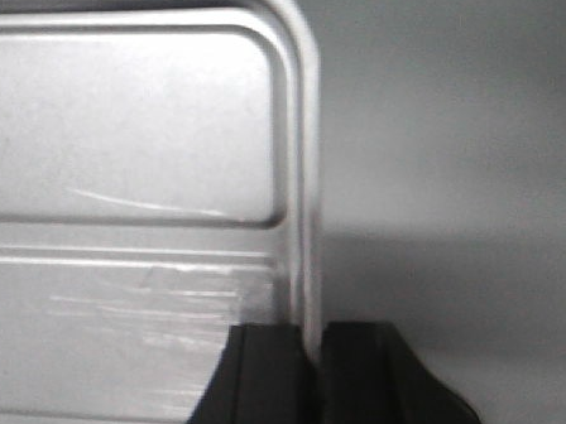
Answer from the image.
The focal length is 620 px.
> Given pixel (512, 260) and pixel (132, 372), return the one farther from the camera.
A: pixel (132, 372)
B: pixel (512, 260)
B
> Where along the depth axis is pixel (219, 193), counting from the camera?
A: 8.2cm
B: 12.1cm
B
> Could you estimate how far pixel (156, 205) is from the camera?
A: 33.3cm
B: 7.5cm
C: 12.3cm
D: 20.2cm
C
